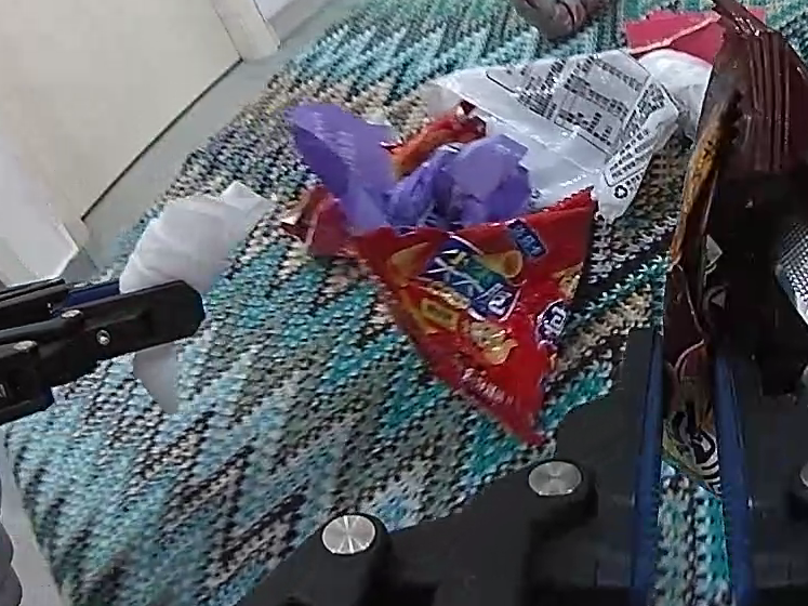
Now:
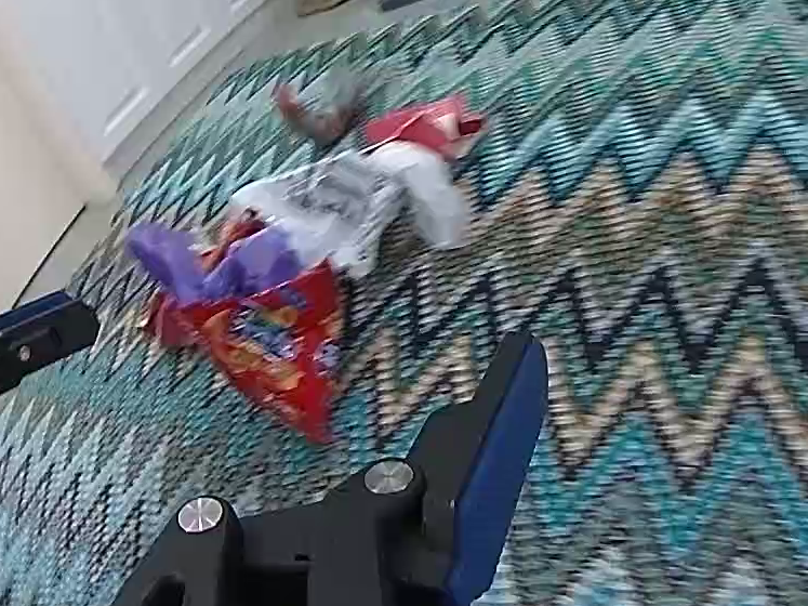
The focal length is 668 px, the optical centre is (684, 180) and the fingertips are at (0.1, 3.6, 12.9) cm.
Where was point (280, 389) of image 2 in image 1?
[483, 363]
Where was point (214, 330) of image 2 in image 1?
[402, 268]
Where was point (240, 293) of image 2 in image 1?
[443, 219]
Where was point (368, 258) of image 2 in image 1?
[628, 195]
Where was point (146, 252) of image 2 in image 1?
[316, 142]
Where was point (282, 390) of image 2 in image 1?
[486, 364]
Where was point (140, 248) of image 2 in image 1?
[308, 135]
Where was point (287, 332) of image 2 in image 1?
[504, 284]
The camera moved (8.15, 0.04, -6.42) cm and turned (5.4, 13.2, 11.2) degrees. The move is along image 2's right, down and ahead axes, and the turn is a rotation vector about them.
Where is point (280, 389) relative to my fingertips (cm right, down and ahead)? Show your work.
In image 1: (483, 363)
Lens distortion: too large to triangulate
Depth by eye ≈ 23.7 cm
Right of the camera ≈ -17.3 cm
Down from the camera ≈ 9.0 cm
Offset = (right, down, depth) - fingertips = (-17.3, 9.0, 23.7) - (0.1, 3.6, 12.9) = (-17.4, 5.4, 10.8) cm
If I closed now, would that point be between the fingertips? no
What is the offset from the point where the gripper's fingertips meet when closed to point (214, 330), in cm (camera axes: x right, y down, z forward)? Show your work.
In image 1: (402, 268)
Lens distortion: too large to triangulate
Depth by eye ≈ 22.6 cm
Right of the camera ≈ -19.9 cm
Down from the camera ≈ 6.4 cm
Offset = (right, down, depth) - fingertips = (-19.9, 6.4, 22.6) - (0.1, 3.6, 12.9) = (-20.0, 2.8, 9.7) cm
If I closed now, would that point be between the fingertips? no
